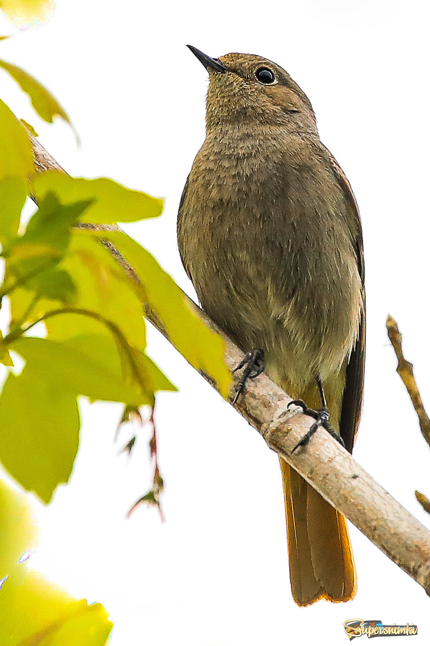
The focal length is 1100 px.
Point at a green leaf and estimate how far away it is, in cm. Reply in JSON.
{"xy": [175, 311], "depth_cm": 24.9}
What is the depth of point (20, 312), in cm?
24.6
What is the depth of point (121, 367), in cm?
24.5
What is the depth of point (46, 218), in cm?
23.9
